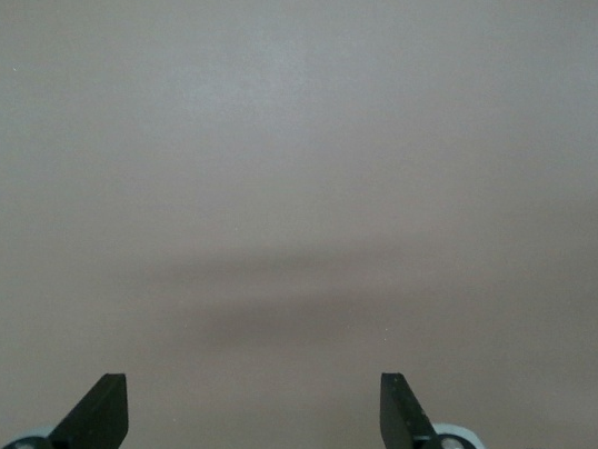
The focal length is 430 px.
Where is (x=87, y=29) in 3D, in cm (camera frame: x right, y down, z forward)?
(-27.1, -24.9, 53.3)

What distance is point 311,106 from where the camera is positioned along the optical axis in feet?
1.868

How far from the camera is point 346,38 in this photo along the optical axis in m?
0.557

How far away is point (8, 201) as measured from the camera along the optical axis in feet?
1.850

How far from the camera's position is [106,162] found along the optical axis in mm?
564

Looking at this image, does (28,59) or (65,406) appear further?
(65,406)

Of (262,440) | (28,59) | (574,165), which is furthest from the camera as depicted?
(262,440)

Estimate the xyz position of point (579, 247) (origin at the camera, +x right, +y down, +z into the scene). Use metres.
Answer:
(0.402, 0.033, 0.629)

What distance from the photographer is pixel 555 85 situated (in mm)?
585

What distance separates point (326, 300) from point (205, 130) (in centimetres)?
28.9

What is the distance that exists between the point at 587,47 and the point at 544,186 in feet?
0.621

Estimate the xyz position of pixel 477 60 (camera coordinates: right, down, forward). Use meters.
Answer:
(0.236, -0.217, 0.573)

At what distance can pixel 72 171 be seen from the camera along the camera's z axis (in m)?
0.563

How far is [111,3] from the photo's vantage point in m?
0.529

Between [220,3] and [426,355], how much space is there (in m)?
0.564

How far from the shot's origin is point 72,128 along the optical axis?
55.3 centimetres

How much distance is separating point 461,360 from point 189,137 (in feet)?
1.664

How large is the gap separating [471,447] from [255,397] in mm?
580

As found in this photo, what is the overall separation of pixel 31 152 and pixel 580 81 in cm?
74.2

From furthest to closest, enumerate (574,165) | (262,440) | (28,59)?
(262,440) → (574,165) → (28,59)

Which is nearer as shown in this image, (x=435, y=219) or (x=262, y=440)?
(x=435, y=219)

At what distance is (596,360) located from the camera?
0.662 m

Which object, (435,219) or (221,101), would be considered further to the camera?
(435,219)
